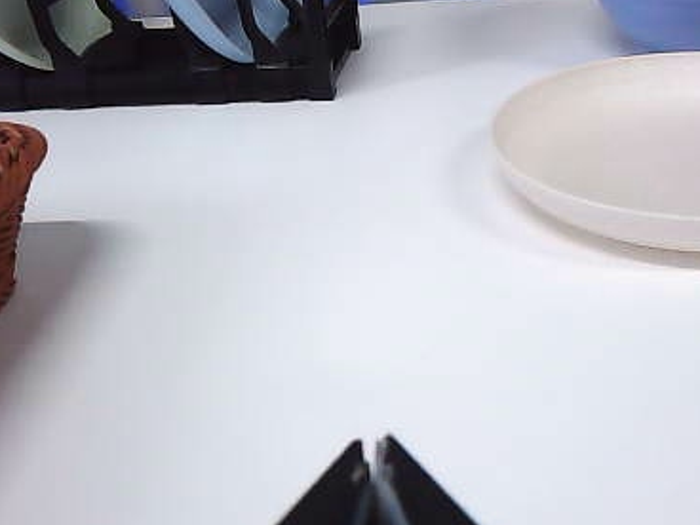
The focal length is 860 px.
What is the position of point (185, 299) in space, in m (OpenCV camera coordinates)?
(-0.073, 0.017, 0.381)

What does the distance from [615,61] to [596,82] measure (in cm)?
1.8

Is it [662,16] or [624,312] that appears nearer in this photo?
[624,312]

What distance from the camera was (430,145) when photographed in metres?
0.497

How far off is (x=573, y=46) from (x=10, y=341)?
0.436 metres

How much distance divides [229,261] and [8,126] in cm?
11.3

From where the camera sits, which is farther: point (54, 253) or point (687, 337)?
point (54, 253)

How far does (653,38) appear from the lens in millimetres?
543

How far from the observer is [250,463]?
287 mm

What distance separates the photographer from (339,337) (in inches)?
13.50

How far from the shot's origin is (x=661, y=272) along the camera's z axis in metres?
0.356

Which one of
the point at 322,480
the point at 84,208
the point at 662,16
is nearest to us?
the point at 322,480

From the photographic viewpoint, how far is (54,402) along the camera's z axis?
327mm

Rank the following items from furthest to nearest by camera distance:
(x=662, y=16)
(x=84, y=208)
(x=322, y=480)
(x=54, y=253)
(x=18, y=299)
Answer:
(x=662, y=16), (x=84, y=208), (x=54, y=253), (x=18, y=299), (x=322, y=480)

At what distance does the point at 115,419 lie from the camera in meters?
0.314

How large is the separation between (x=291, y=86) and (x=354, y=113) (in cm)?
5.4

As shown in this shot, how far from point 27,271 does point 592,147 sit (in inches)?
11.56

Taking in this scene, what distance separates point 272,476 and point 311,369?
0.056 meters

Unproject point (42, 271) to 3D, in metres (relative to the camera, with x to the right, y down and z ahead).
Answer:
(-0.147, 0.004, 0.417)

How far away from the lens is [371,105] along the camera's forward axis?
1.845ft

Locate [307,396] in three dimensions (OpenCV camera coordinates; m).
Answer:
(-0.016, 0.049, 0.313)

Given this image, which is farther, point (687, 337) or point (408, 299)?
point (408, 299)

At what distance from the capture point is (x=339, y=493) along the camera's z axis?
106 millimetres
